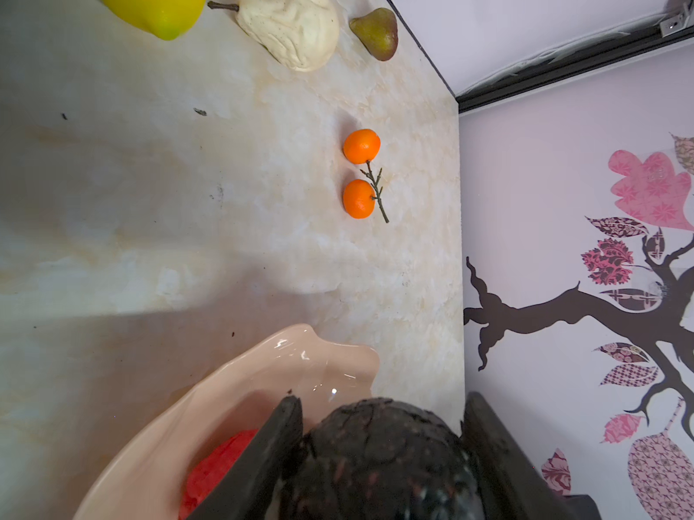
- Estimate the camera's range to pixel (273, 85). Answer in mm.
- 273 millimeters
- Please tell me the depth of pixel (455, 425) as seen from the camera. Answer in mm.
- 576 millimeters
- Let me know the depth of pixel (528, 340). Answer in mm.
- 604 millimeters
